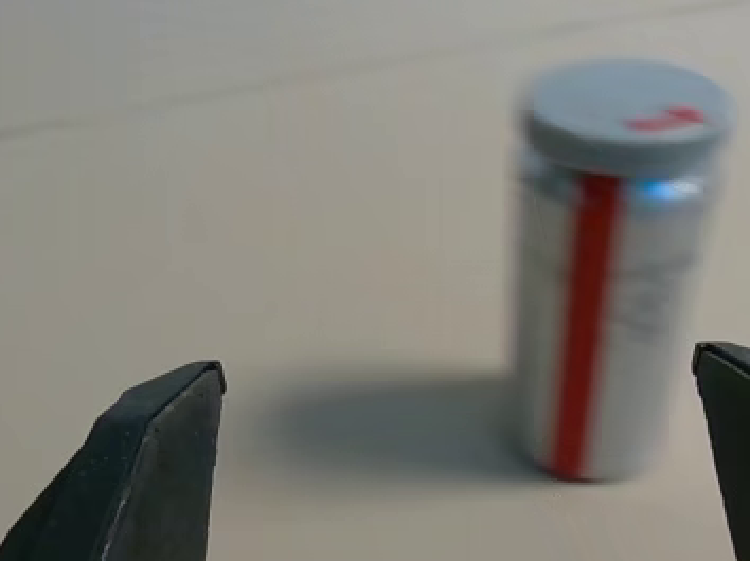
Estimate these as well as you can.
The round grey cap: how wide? 0.046 m
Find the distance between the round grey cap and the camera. 0.187 m
